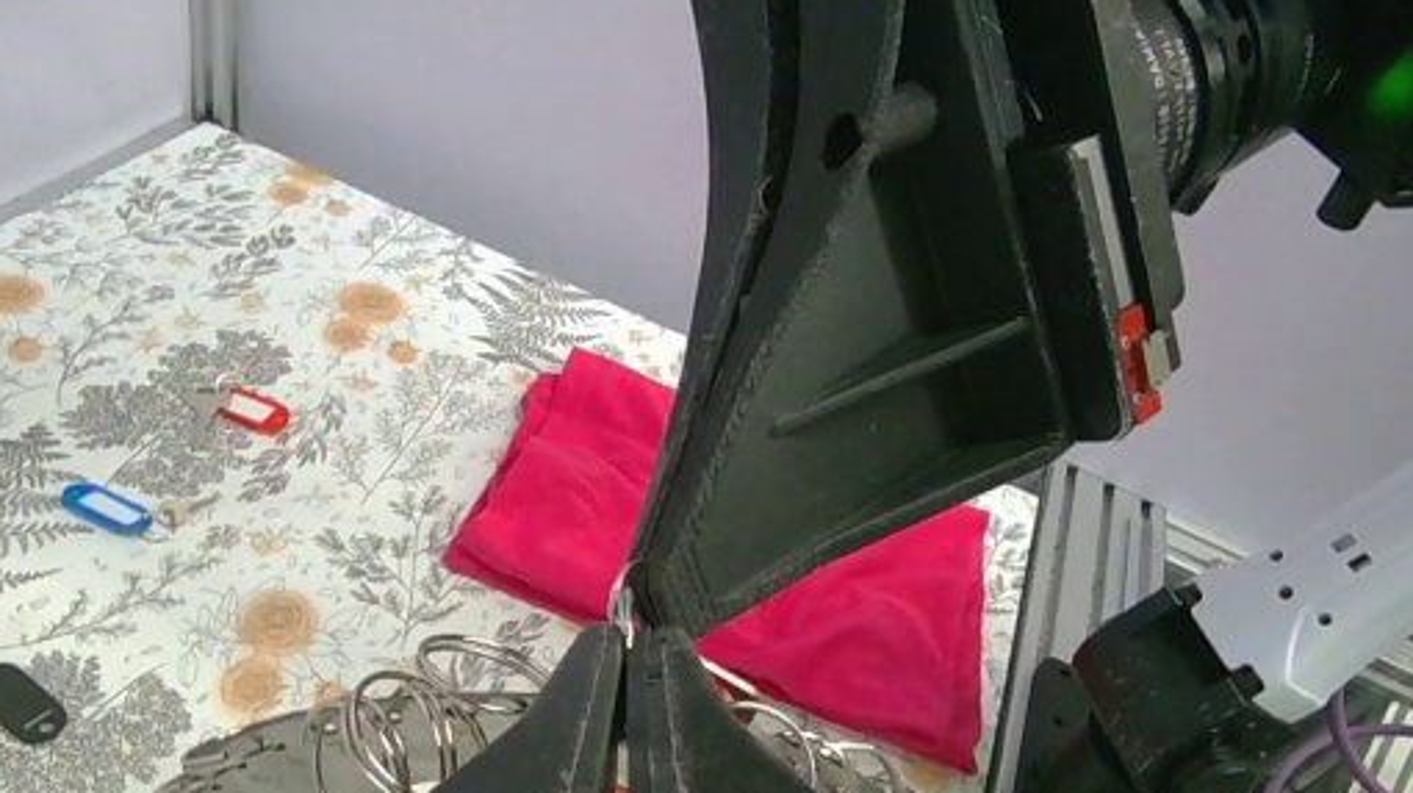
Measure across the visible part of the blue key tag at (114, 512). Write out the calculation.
Physical size ≈ 5.0 cm
Endpoints: (65, 488), (147, 529)
Apparent size = sqrt((147 - 65)^2 + (529 - 488)^2) = 92 px
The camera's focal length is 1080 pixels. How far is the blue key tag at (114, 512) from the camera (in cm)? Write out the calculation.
Distance = focal length * physical size / apparent size = 1080 * 5.0 / 92 = 58.7 cm
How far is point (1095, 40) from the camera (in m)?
0.17
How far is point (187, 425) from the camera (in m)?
0.62
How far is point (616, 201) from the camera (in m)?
0.82
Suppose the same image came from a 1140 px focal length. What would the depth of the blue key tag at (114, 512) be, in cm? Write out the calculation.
Distance = focal length * physical size / apparent size = 1140 * 5.0 / 92 = 62.0 cm
